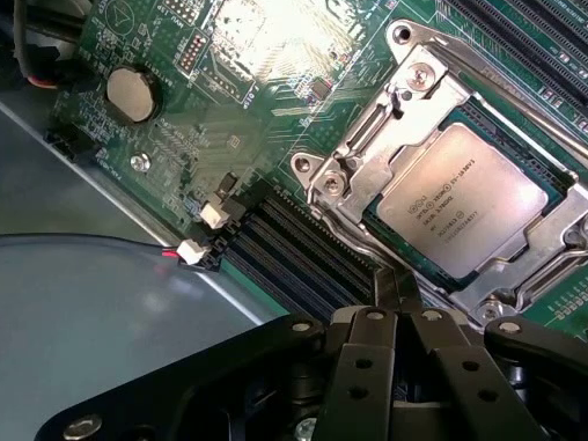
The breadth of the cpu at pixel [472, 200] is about 0.039 meters.
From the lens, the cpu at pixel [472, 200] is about 0.141 meters away.
